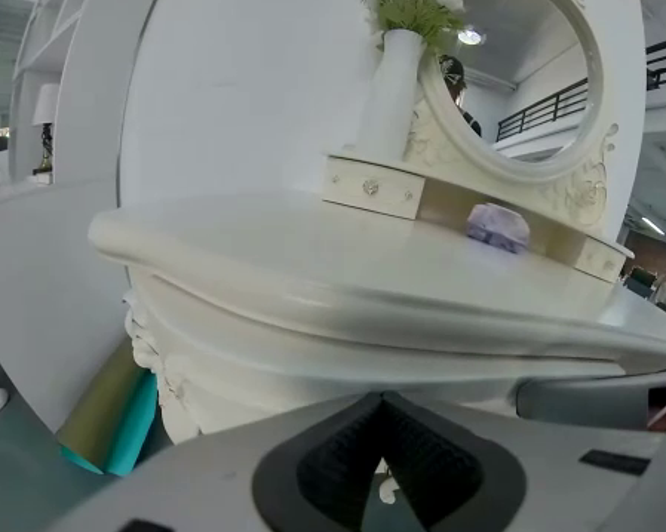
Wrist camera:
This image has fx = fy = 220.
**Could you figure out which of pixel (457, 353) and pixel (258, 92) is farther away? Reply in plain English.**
Of pixel (457, 353) and pixel (258, 92), the one sitting further away is pixel (258, 92).

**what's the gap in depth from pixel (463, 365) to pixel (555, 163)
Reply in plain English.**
The front-to-back separation from pixel (463, 365) back to pixel (555, 163) is 220 millimeters.

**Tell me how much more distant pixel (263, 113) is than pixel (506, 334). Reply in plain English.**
Behind pixel (506, 334), at a greater camera distance, sits pixel (263, 113), by 374 millimeters.

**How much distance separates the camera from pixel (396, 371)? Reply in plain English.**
As far as I can tell, pixel (396, 371) is 110 millimeters from the camera.

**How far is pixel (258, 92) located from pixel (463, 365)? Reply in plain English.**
Measured in 3D, the distance from pixel (258, 92) to pixel (463, 365) is 637 millimeters.

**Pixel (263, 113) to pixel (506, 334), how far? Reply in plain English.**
The direct distance between pixel (263, 113) and pixel (506, 334) works out to 603 millimeters.

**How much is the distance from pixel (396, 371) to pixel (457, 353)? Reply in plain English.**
Taking depth into account, pixel (396, 371) and pixel (457, 353) are 40 millimeters apart.

